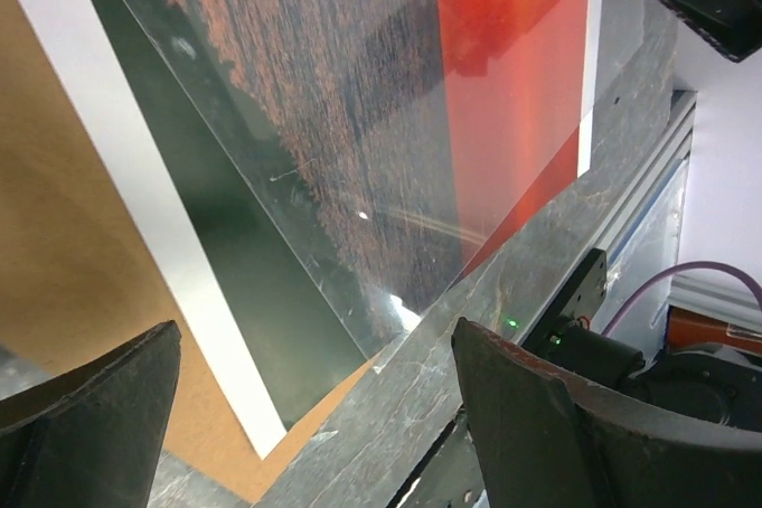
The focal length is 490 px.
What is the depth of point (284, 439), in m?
0.226
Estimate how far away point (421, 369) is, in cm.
29.3
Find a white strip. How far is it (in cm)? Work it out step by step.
Location: (156, 209)
Edges: (139, 230), (183, 207)
Size in pixels = sqrt((183 - 139)^2 + (230 - 207)^2) = 50 px
Physical size ≈ 1.5 cm
Depth = focal length * physical size / size in pixels = 490 * 1.5 / 50 = 14.7 cm
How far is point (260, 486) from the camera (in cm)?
22.5
